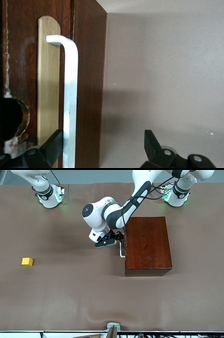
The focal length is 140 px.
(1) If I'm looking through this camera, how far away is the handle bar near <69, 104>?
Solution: 13.8 cm.
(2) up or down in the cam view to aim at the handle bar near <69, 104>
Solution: Up.
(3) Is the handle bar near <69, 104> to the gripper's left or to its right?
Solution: Left.
